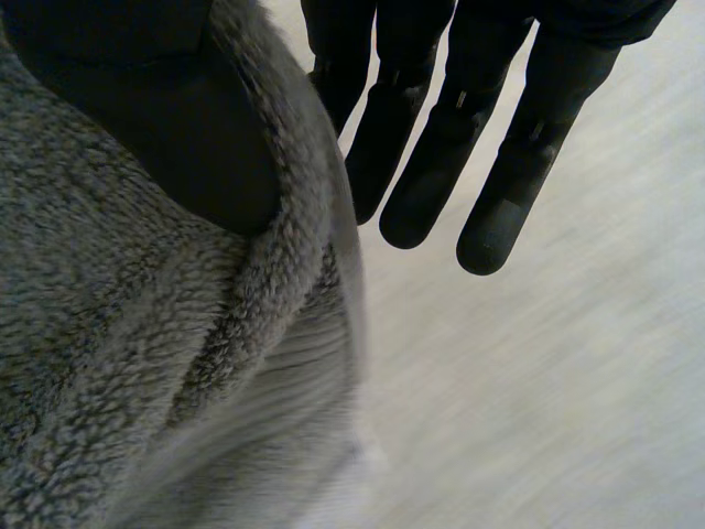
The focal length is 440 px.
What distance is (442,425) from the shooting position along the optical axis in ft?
1.56

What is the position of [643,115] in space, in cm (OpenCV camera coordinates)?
(39.2, -19.4, 57.1)

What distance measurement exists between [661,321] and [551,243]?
161mm

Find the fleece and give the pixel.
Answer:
[111,353]

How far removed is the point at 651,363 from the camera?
50.6cm

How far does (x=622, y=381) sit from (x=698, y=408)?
0.308 feet

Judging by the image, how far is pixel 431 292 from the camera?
0.50 meters

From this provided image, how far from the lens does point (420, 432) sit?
47.3 centimetres

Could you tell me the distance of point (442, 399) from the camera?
48.2 centimetres

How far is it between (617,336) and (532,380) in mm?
119

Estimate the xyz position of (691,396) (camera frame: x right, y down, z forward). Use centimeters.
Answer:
(40.0, 15.8, 50.2)

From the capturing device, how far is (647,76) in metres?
0.58

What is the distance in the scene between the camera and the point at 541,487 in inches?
18.55

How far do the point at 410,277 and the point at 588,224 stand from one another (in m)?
0.24

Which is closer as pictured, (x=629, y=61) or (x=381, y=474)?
(x=381, y=474)

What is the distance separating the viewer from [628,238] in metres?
0.54
